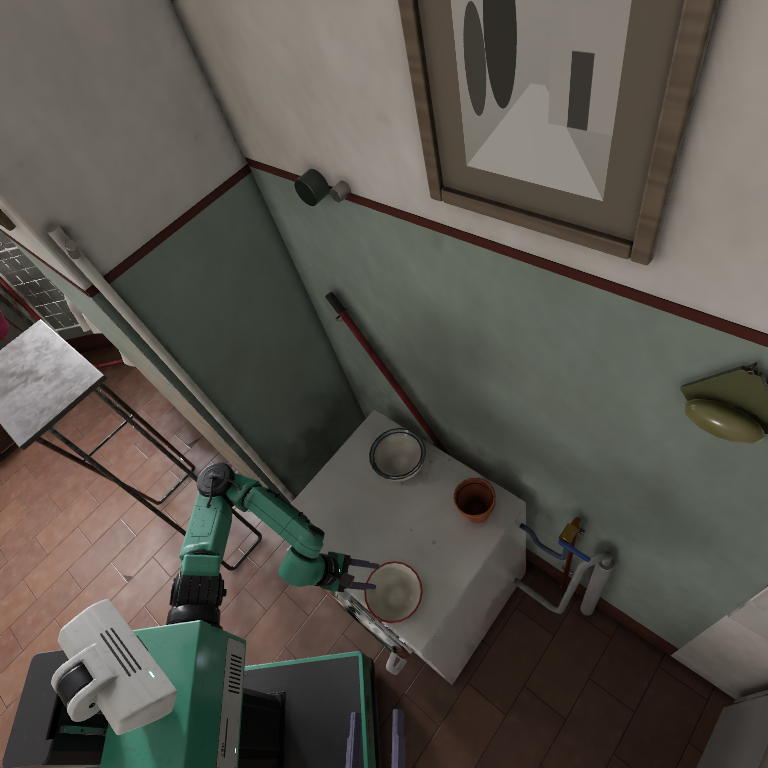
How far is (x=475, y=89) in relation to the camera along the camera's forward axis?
0.652 meters

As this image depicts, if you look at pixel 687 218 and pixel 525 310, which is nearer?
pixel 687 218

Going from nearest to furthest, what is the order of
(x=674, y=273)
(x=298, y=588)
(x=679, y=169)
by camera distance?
1. (x=679, y=169)
2. (x=674, y=273)
3. (x=298, y=588)

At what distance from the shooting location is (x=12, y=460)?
2912 mm

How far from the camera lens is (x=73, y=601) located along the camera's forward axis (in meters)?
2.337

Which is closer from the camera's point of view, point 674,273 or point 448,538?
point 674,273

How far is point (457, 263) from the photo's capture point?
3.104ft

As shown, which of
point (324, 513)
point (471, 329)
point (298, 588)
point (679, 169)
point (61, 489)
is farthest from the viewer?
point (61, 489)

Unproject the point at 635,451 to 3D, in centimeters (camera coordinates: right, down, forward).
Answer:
(48.6, 13.0, 101.1)

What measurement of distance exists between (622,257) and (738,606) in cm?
98.0

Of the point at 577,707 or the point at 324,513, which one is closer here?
the point at 324,513

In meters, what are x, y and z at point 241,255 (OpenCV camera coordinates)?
(-0.348, -0.314, 1.279)

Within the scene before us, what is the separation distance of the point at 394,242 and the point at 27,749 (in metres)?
1.066

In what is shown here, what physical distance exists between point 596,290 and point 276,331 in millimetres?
941

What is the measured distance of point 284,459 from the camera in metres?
1.775

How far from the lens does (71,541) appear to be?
2.522m

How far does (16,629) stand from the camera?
2.319m

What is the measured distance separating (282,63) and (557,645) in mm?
1911

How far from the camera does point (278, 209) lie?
4.103 feet

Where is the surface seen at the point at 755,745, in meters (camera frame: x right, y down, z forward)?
(0.850, 0.827, 1.198)

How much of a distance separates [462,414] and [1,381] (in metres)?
1.370

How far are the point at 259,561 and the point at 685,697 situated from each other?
5.345 feet

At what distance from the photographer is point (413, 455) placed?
158.4 centimetres
